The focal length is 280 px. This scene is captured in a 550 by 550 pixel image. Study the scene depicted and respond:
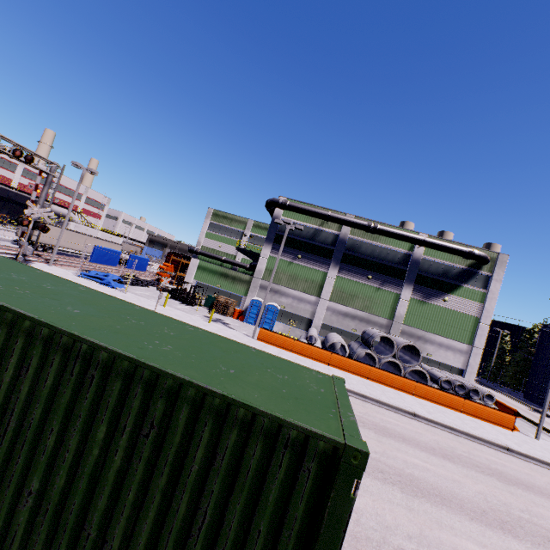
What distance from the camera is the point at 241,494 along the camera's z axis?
2.40 metres

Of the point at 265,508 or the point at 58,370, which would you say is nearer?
the point at 265,508

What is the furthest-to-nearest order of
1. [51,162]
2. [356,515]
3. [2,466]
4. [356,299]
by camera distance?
[356,299]
[51,162]
[356,515]
[2,466]

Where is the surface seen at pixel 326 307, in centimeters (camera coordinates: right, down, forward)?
(578, 358, 3058)

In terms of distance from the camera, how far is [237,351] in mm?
4145

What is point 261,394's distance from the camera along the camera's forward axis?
2.81 m

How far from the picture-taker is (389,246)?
30219 millimetres

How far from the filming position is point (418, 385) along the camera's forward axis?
2002cm

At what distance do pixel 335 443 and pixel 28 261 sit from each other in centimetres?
3187

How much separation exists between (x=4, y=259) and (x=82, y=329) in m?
4.03

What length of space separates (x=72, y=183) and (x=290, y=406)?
285 ft

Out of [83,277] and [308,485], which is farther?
[83,277]

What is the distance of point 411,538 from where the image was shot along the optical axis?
6.55m

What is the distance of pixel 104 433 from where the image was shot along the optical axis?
2.69 metres

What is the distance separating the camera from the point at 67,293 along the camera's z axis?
4.34m

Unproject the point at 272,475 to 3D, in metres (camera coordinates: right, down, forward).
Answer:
(-0.02, 1.74, 2.38)

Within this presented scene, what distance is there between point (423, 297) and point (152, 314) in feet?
99.5

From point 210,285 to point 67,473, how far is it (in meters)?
30.7

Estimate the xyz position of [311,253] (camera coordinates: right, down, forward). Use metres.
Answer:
(4.17, -2.50, 31.41)

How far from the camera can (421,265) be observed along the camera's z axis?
2969 centimetres

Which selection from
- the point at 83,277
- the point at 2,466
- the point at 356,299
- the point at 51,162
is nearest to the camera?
the point at 2,466

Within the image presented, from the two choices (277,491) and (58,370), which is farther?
(58,370)

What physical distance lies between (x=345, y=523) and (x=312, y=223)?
1213 inches
